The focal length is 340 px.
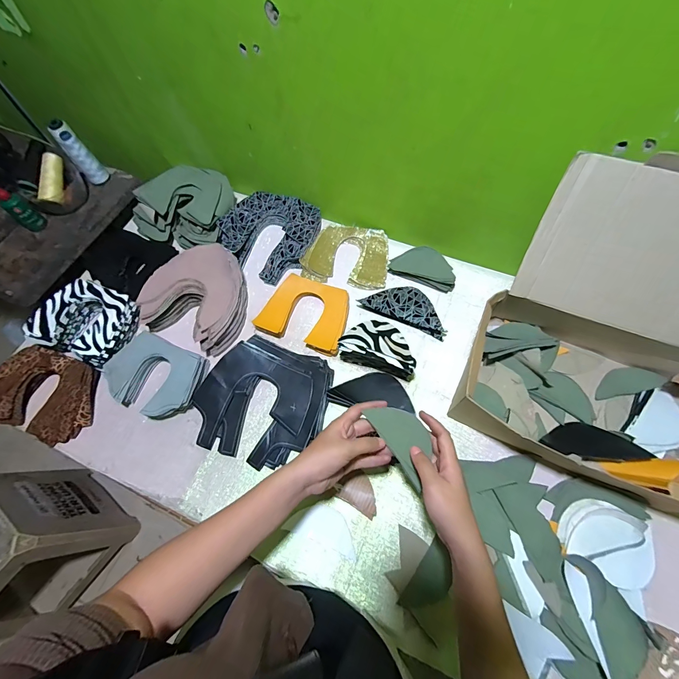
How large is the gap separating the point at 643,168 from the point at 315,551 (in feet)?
2.102

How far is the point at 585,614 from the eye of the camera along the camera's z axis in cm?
40.7

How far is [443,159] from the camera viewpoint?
0.503 metres

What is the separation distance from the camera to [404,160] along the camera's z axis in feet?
1.769

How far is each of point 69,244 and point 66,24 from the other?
39.3cm

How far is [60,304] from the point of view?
0.591m

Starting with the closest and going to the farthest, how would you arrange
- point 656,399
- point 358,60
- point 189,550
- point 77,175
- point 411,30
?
1. point 189,550
2. point 411,30
3. point 358,60
4. point 656,399
5. point 77,175

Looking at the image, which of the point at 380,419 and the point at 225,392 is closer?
the point at 380,419

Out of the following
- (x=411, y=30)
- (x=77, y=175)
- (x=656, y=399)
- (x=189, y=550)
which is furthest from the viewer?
(x=77, y=175)

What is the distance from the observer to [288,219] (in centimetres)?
67.6

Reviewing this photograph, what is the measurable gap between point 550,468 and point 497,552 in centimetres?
14.6

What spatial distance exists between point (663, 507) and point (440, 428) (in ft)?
1.071

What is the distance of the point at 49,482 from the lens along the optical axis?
1.023 m

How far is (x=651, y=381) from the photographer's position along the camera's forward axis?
524 millimetres

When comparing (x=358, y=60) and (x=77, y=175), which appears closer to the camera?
(x=358, y=60)

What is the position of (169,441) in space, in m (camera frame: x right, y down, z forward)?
(-0.278, 0.166, 0.549)

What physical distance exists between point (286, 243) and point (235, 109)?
23.5cm

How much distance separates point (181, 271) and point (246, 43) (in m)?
0.363

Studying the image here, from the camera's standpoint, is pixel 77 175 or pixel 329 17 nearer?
pixel 329 17

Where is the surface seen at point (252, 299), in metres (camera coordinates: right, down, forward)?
(-0.171, -0.078, 0.661)

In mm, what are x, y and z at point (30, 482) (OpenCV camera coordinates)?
(-887, 411, 965)

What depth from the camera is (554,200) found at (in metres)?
0.441

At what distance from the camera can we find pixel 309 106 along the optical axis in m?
0.525
